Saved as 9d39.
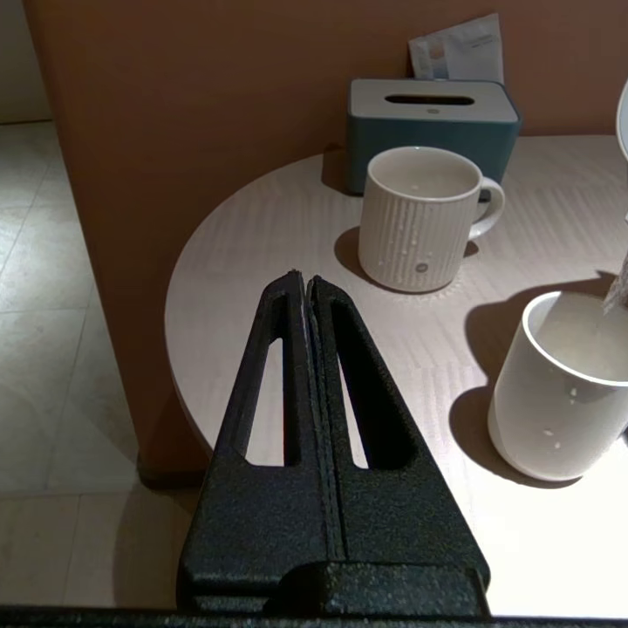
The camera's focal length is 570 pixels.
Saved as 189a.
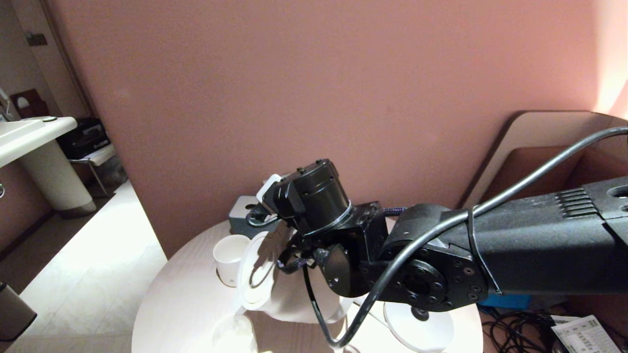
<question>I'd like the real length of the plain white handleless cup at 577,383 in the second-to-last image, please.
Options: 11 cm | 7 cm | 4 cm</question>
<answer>11 cm</answer>
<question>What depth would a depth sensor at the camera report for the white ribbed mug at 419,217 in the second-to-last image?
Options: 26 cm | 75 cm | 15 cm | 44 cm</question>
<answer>44 cm</answer>
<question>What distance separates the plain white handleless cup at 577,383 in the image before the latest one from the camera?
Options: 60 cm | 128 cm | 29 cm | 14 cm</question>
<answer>29 cm</answer>
